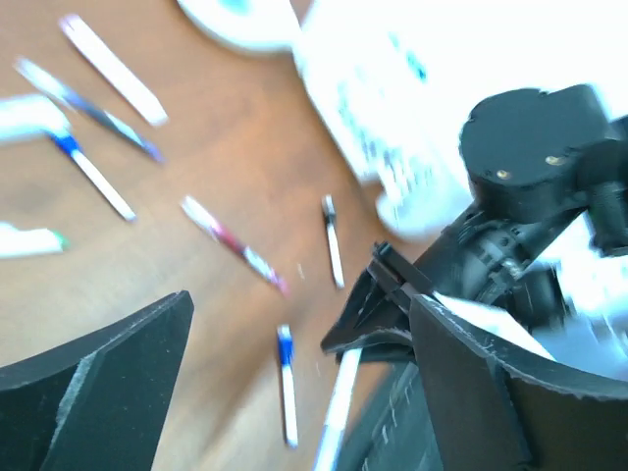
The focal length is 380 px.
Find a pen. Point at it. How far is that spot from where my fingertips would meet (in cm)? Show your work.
Where the fingertips would meet: at (299, 301), depth ≈ 14.8 cm
Pen: at (197, 213), depth ≈ 40.5 cm
Ahead = object depth - fingertip depth = 40.5 - 14.8 = 25.7 cm
Right of the fingertips ≈ -12.2 cm
Down from the fingertips ≈ -5.1 cm
Straight-line distance = √(ahead² + right² + down²) = √(25.7² + (-12.2)² + (-5.1)²) = 28.9 cm
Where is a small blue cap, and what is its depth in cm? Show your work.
Position in the image: (285, 338)
Edge pixels: (285, 325), (285, 365)
Apparent span = 365 - 325 = 40 px
Physical span ≈ 4.0 cm
Depth = focal length · physical span / apparent span = 380 · 4.0 / 40 = 38.0 cm
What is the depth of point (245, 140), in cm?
47.9
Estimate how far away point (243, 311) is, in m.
0.396
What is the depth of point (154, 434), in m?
0.116
